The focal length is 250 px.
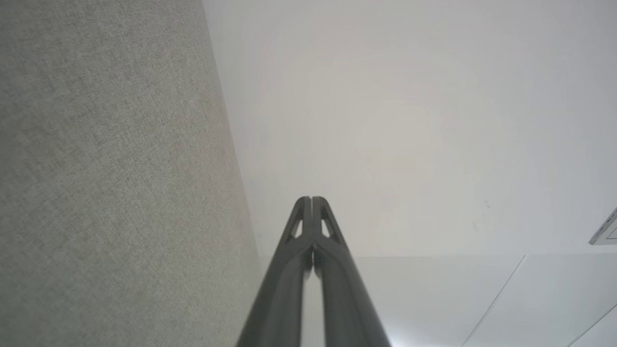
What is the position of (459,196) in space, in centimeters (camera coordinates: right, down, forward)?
(34.7, 5.4, 57.7)

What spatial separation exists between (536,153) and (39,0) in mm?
689

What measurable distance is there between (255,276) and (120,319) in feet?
1.216

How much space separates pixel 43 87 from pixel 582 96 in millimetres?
682

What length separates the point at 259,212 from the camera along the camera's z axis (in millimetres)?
721

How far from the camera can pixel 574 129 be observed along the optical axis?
0.443m

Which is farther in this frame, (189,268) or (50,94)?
(189,268)

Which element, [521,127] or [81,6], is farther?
[521,127]

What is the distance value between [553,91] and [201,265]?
23.82 inches

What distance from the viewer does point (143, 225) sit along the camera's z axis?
20.0 centimetres

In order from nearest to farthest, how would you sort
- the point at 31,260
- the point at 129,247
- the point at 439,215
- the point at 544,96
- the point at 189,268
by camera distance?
the point at 31,260 → the point at 129,247 → the point at 189,268 → the point at 544,96 → the point at 439,215

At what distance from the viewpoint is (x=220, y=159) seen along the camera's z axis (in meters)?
0.355

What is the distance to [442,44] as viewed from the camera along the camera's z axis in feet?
1.397

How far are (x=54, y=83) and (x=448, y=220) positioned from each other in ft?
2.317

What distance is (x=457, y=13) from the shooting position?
0.397m

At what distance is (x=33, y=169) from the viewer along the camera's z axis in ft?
0.405

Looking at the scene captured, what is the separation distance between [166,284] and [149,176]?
3.80 inches

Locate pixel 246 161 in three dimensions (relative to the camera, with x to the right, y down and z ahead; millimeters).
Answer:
(-150, -29, 623)

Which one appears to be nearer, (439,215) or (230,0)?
(230,0)

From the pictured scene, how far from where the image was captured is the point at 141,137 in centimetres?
19.6

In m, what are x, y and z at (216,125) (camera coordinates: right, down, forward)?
(-0.123, -0.065, 0.345)

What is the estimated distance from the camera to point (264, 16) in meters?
0.450

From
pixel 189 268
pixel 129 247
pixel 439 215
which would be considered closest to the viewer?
pixel 129 247
